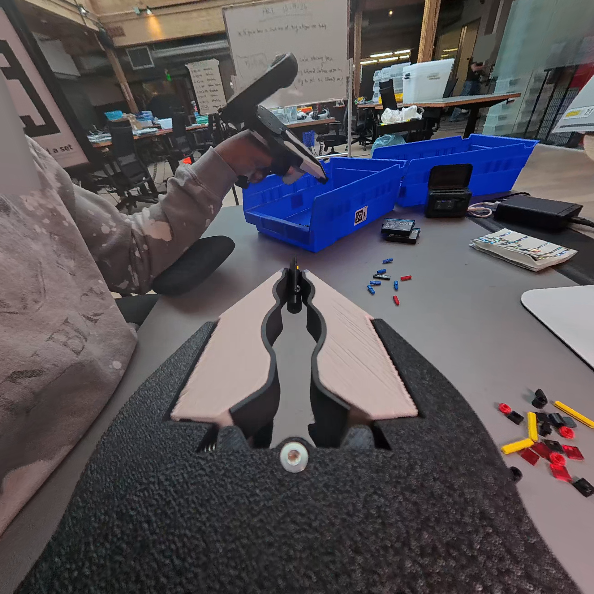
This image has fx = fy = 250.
**Checking: how far is the spot at pixel column 14, row 255 from my camera right now, in inches? Round it.**
8in or so.

**Checking: how far is the spot at pixel column 537, row 371 from my camera right now, in inches? Round it.**
9in or so.

**Checking: how far is the spot at pixel column 260, row 7 from my camera right now, in inches? Round it.**
69in or so.

**Checking: how far is the spot at pixel column 515, row 295 from my camera right now, in inches? Round it.**
12in or so.

**Checking: how far is the spot at pixel column 256, row 30 from my camera right now, in inches? Round it.**
72in or so.

**Checking: how far is the spot at pixel column 527, row 456 from my camera right now, in inches? Round it.**
7in or so.

**Is the camera more than 19in away from the spot at pixel column 28, row 297? Write 1 for yes and 0 for no.**
0

**How far are the spot at pixel column 537, row 371 and the spot at pixel column 14, row 255 from each other, in inches? Round it.**
About 19in, straight-line.

